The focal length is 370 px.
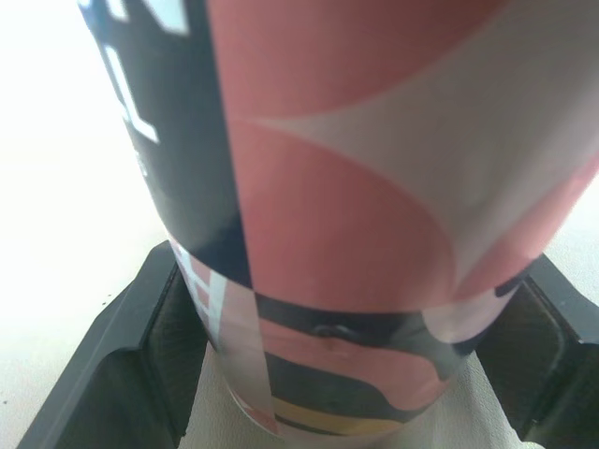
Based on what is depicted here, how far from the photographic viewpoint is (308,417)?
0.207ft

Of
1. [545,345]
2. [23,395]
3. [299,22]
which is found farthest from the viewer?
[23,395]

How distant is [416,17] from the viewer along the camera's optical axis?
3.0 centimetres

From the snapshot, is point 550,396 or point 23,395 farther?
point 23,395

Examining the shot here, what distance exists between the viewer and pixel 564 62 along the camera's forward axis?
3.4 cm

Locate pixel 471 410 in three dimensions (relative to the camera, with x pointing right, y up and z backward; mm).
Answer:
(37, -41, -79)

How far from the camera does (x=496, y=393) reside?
0.229 ft

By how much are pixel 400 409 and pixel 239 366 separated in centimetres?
2.9

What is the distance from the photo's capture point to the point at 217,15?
3.4cm

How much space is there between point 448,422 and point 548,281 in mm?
38

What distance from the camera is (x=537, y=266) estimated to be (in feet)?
0.217

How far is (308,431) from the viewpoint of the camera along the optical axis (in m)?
0.066

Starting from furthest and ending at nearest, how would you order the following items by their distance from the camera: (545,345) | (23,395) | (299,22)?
1. (23,395)
2. (545,345)
3. (299,22)

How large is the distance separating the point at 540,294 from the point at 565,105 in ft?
0.119

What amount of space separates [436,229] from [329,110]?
0.065 feet

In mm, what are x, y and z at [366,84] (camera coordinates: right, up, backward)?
(6, 13, -34)

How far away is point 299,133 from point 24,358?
9.3 cm

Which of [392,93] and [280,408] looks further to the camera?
[280,408]

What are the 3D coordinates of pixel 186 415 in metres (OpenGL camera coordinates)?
(-0.020, -0.035, -0.066)

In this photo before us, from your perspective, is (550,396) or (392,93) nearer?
(392,93)

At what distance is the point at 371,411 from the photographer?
0.061 m

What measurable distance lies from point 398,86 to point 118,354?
0.174 ft

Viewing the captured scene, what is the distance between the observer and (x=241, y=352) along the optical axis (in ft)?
0.192
